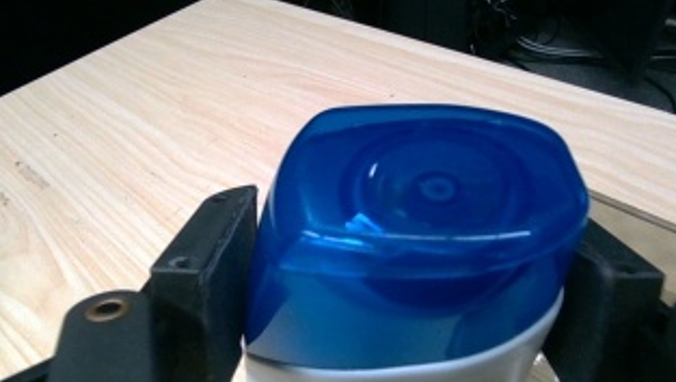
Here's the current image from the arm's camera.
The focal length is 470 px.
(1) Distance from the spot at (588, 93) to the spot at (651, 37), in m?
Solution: 1.047m.
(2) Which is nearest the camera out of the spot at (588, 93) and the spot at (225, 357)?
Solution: The spot at (225, 357).
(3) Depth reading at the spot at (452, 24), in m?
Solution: 1.311m.
